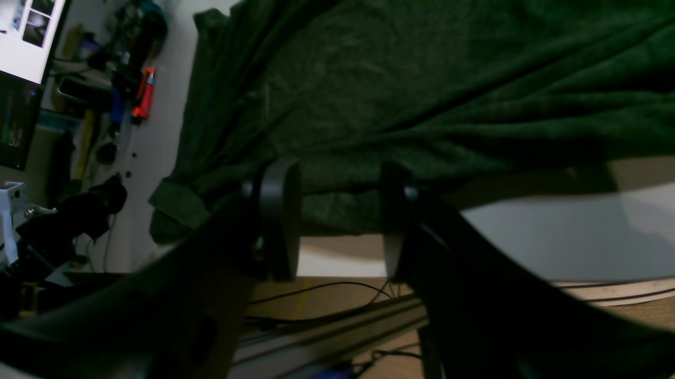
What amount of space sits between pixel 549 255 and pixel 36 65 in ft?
3.60

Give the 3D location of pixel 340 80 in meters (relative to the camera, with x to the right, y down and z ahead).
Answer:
(0.003, -0.091, 0.239)

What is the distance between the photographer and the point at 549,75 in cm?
14.3

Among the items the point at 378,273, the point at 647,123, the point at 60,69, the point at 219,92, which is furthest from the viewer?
the point at 60,69

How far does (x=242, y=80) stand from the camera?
0.34 metres

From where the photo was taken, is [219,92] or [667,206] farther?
[219,92]

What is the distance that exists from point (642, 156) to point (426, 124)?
3.88 inches

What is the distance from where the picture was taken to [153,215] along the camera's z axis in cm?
45.1

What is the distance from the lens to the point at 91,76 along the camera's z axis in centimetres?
87.3

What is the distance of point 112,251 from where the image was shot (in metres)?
0.66

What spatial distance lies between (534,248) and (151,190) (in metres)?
0.60

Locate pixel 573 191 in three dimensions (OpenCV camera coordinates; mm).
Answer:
(113, 1, 137)

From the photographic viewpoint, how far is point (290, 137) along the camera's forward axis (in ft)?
0.89

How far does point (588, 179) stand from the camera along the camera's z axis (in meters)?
0.13

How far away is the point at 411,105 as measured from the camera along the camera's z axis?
190 mm

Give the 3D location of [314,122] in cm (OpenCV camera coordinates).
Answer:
(-2.0, -5.9, 25.2)

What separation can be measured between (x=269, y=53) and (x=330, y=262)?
9.26 inches

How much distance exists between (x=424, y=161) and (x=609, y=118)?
0.275 ft

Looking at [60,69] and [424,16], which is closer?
[424,16]

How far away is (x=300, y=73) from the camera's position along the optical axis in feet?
0.91

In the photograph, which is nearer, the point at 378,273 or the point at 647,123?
the point at 647,123

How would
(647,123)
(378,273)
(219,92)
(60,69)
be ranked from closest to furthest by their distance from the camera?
1. (647,123)
2. (378,273)
3. (219,92)
4. (60,69)
